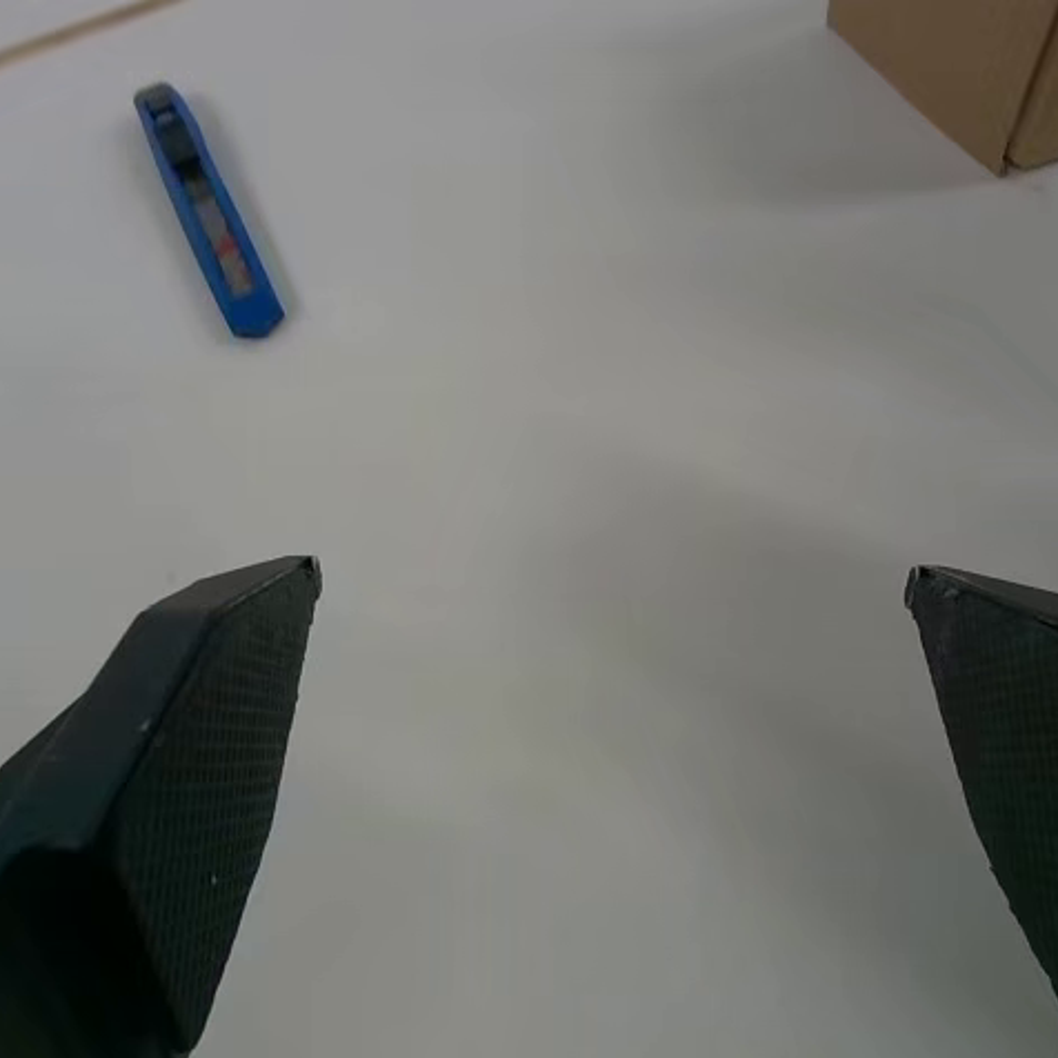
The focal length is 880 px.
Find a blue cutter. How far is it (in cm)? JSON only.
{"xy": [245, 294], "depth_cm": 21.6}
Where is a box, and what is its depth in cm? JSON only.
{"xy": [1034, 83], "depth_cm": 21.3}
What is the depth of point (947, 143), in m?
0.24
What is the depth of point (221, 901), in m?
0.07
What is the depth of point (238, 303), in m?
0.22
